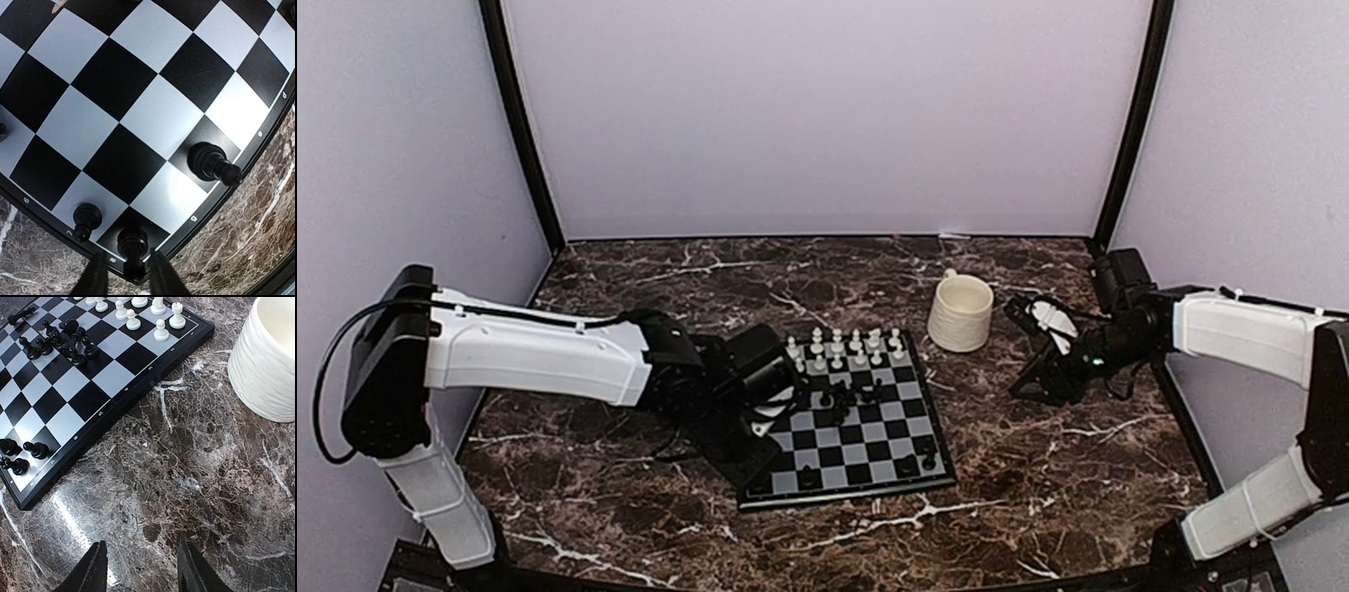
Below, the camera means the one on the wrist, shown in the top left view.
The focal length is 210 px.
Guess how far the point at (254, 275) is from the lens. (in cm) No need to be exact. about 16 cm
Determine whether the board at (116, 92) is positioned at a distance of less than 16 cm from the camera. yep
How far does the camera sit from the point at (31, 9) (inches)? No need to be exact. about 3 in
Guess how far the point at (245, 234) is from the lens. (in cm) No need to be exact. about 14 cm
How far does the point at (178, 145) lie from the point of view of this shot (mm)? about 109 mm
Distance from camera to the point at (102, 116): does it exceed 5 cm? yep
